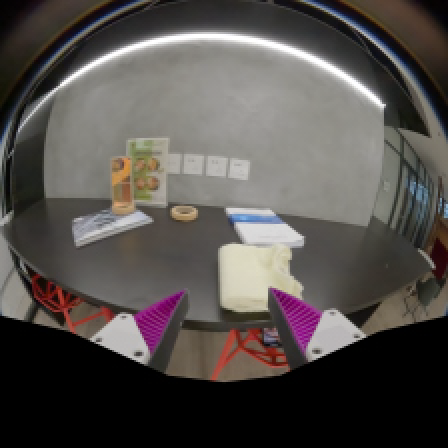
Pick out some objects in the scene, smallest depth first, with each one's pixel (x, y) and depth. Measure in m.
- cream folded cloth: [247, 273]; 0.353 m
- magazine: [89, 229]; 0.473 m
- blue and white book: [253, 227]; 0.615 m
- green and white menu board: [149, 157]; 0.669 m
- tape roll: [181, 213]; 0.698 m
- white wall socket: [175, 161]; 0.730 m
- white wall socket: [193, 165]; 0.742 m
- white wall socket: [217, 167]; 0.749 m
- white wall socket: [239, 169]; 0.756 m

